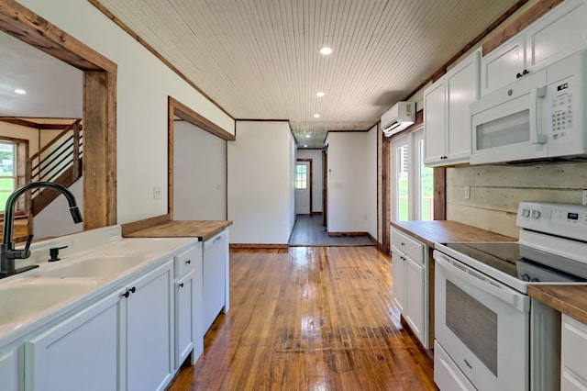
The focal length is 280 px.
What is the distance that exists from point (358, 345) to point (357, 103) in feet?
11.2

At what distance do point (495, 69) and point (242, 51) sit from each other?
6.74ft

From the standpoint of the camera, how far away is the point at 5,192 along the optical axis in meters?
5.89

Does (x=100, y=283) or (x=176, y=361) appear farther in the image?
(x=176, y=361)

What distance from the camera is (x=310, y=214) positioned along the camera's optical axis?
1082 centimetres

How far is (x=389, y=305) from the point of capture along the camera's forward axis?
2.90m

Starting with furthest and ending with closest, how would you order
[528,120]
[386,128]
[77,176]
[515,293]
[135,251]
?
[386,128], [77,176], [135,251], [528,120], [515,293]

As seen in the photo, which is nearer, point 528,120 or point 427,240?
point 528,120

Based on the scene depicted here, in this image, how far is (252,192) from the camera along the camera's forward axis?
5477mm

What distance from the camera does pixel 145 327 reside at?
55.5 inches

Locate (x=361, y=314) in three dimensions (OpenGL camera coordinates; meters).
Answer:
(0.67, -1.16, -2.71)

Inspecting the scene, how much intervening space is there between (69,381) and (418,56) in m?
3.36

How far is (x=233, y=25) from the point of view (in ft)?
7.25

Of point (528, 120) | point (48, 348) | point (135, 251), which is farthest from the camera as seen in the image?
point (135, 251)

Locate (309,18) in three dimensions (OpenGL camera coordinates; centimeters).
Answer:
(12, 134, -211)

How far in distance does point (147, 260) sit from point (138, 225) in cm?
91

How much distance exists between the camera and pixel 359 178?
6.37m

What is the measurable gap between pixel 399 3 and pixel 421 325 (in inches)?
89.6

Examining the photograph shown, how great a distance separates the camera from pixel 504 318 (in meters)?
1.14

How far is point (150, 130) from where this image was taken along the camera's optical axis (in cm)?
249

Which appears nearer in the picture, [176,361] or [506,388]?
[506,388]

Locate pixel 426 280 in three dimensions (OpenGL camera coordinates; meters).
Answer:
(0.93, -0.59, -1.94)

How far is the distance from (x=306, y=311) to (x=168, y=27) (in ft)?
9.20
